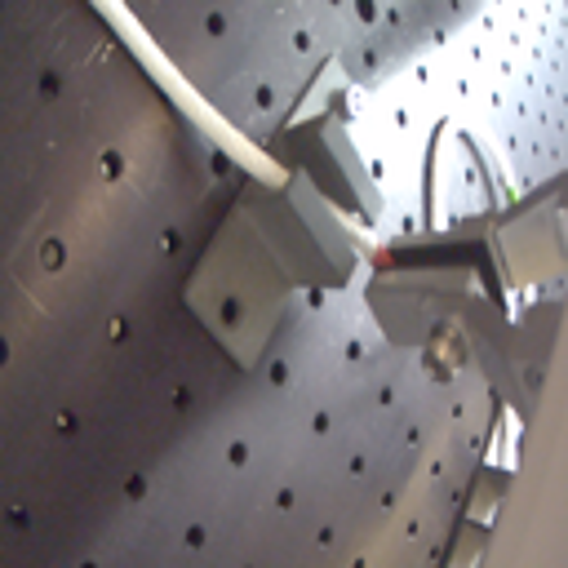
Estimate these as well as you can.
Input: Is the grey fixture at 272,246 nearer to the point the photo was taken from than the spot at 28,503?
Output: No
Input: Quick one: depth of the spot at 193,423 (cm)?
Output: 15.4 cm
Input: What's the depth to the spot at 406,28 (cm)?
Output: 21.5 cm
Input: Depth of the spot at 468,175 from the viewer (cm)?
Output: 25.0 cm
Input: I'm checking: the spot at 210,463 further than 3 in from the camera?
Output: Yes
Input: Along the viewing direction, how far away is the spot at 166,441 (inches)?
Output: 5.8 in
